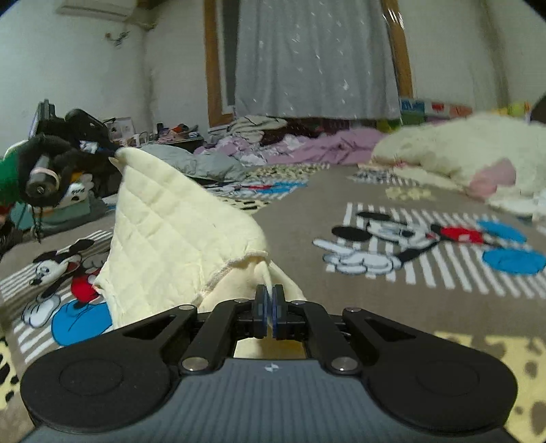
Input: The spot at (x=228, y=124) is how far from the camera? No need to be exact. Write numbers in words.
Output: One hundred eighty-one centimetres
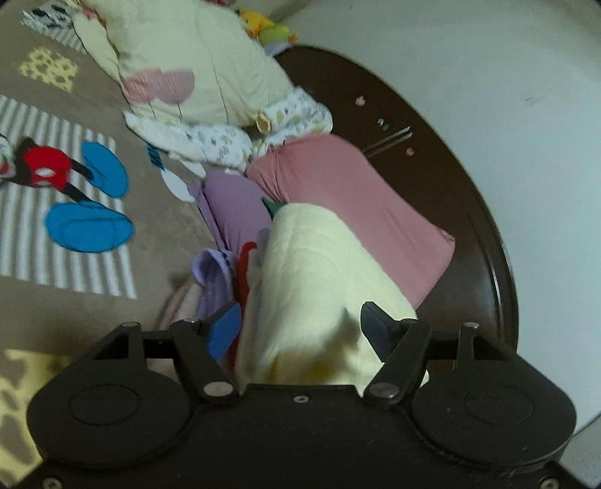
Input: The spot at (x=486, y=239) is how far from the camera? No need to be exact. Write numbers in words.
Output: Sixty-six centimetres
